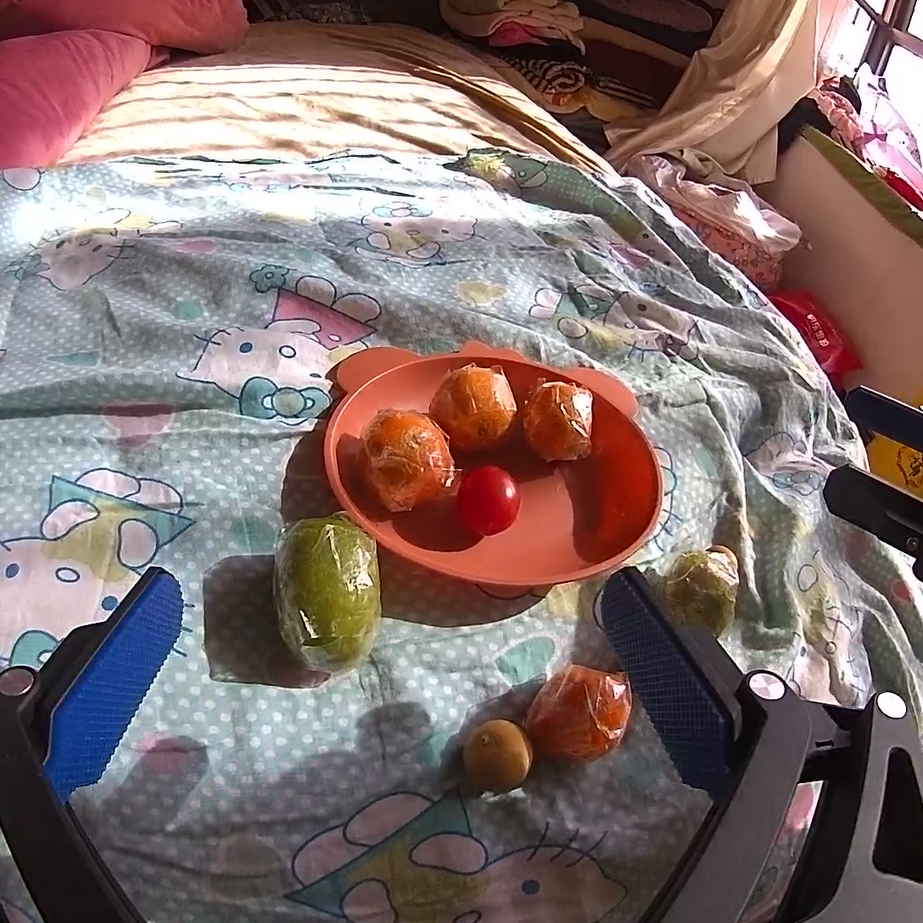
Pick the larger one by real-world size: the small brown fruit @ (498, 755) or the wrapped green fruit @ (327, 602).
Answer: the wrapped green fruit
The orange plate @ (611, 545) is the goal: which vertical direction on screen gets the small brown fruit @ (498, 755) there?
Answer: up
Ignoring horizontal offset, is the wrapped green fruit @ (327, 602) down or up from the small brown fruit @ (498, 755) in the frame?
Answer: up
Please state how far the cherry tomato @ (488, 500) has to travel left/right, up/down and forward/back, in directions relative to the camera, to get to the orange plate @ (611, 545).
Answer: right by 5.6 centimetres, down by 2.1 centimetres, back by 0.3 centimetres
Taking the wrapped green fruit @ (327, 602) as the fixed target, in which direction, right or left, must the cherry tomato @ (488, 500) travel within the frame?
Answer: left
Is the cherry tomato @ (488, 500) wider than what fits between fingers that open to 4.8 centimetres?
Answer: no
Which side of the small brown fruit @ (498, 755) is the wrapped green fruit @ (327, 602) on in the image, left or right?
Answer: left
